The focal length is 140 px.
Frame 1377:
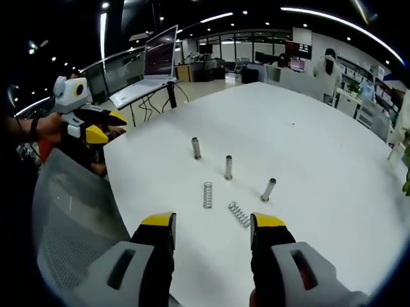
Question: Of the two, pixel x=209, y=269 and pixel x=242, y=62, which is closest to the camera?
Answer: pixel x=209, y=269

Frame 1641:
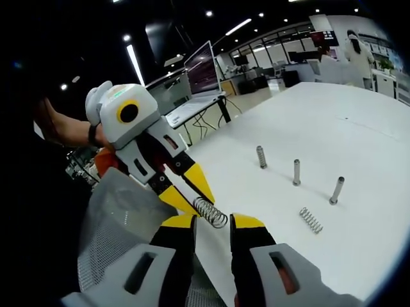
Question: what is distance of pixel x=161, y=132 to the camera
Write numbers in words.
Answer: seventeen centimetres

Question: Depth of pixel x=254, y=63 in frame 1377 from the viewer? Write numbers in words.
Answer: four hundred one centimetres

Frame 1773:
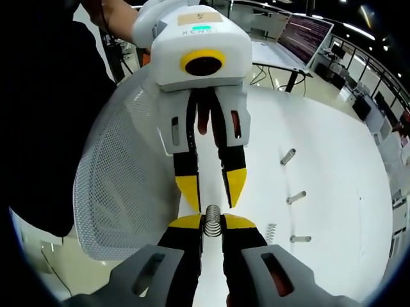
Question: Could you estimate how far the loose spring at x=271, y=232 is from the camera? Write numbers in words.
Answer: twenty-two centimetres

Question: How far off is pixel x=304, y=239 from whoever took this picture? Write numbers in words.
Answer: sixteen centimetres

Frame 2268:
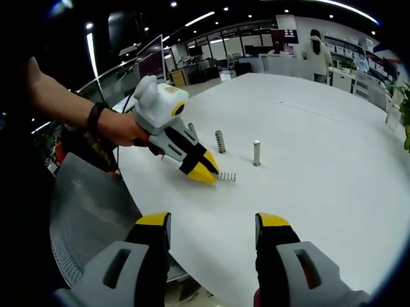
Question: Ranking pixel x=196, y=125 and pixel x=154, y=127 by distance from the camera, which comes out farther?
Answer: pixel x=196, y=125

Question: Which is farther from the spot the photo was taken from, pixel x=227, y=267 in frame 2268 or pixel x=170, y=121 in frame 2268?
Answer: pixel x=170, y=121 in frame 2268

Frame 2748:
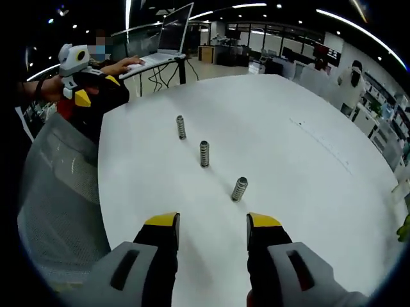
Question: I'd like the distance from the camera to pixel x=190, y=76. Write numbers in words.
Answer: three hundred three centimetres

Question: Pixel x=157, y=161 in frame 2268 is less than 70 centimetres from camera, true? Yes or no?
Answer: yes

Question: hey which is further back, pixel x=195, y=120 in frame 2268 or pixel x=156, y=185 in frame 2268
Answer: pixel x=195, y=120 in frame 2268

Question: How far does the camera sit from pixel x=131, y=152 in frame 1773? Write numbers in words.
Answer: twenty-five centimetres

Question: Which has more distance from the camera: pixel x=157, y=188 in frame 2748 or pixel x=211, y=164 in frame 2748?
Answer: pixel x=211, y=164 in frame 2748

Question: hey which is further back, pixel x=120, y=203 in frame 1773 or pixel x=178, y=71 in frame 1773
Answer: pixel x=120, y=203 in frame 1773

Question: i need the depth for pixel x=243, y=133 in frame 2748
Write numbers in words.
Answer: thirty-three centimetres

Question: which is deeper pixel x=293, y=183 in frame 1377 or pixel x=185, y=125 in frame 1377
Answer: pixel x=185, y=125 in frame 1377

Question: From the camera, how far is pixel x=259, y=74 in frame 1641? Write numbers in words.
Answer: four hundred thirty-three centimetres

